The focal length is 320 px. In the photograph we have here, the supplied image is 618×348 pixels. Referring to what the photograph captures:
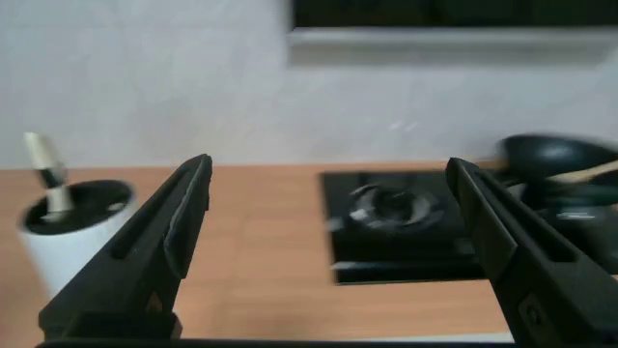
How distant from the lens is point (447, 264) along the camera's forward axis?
24.49 inches

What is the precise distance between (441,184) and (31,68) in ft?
3.787

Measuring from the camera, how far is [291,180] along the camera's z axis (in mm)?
905

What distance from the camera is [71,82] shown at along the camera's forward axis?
855 millimetres

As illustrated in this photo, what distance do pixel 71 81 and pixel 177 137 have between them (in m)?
0.303

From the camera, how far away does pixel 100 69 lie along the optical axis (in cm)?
84.1

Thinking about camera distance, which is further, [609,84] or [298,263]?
[609,84]

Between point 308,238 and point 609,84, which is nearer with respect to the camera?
point 308,238

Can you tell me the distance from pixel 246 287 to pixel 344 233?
0.243 metres

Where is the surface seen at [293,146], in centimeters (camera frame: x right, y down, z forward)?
(-4.5, -8.4, 98.6)

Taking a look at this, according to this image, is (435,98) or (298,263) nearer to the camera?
(298,263)

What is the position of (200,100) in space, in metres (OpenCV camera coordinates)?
(-0.304, -0.208, 0.896)

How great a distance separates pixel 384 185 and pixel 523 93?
51.6 cm

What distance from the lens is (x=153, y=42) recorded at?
0.813 metres

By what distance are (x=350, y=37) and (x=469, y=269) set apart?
57.2 cm

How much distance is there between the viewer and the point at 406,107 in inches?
37.06

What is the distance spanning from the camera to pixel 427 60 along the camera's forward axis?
0.869m

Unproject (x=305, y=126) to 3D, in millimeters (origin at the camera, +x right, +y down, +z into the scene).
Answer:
(-6, -142, 953)

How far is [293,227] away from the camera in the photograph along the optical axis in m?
0.718

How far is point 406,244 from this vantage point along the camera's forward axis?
26.49 inches

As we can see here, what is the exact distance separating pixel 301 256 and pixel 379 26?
558 mm
